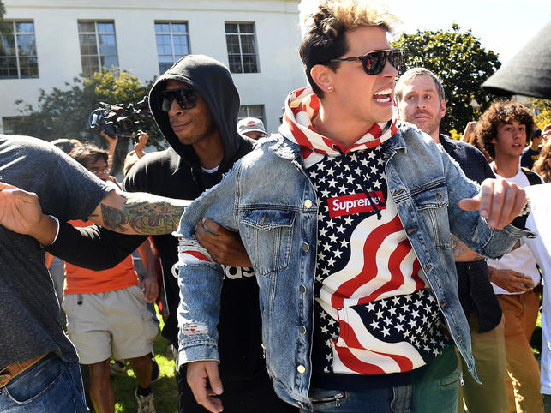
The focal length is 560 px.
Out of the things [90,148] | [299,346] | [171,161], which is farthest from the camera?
[90,148]

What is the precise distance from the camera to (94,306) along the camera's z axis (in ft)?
16.9

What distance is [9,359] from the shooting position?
2409 millimetres

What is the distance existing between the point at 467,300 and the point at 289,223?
186 cm

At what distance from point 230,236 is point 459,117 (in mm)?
12420

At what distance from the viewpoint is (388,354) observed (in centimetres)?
211

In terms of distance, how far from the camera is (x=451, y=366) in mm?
2279

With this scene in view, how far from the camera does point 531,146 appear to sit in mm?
8650

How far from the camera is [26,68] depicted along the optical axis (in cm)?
2529

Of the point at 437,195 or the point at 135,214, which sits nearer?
the point at 437,195

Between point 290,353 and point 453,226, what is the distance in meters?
0.85

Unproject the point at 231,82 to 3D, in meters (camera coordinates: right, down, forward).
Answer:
(-0.27, -0.77, 3.51)

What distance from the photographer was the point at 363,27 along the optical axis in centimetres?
228

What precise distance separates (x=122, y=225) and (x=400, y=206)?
4.57ft

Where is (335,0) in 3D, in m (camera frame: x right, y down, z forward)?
(0.25, -0.86, 2.31)

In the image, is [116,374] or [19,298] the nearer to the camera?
[19,298]

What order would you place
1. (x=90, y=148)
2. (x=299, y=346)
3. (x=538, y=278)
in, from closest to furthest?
(x=299, y=346)
(x=538, y=278)
(x=90, y=148)

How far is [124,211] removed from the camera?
9.21 feet

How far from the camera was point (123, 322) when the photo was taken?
5.20 metres

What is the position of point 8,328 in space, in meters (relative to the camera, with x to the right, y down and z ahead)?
(-1.11, 0.51, 2.44)

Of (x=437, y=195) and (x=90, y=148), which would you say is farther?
(x=90, y=148)

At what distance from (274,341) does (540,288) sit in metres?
3.02

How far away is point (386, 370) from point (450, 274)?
0.46 metres
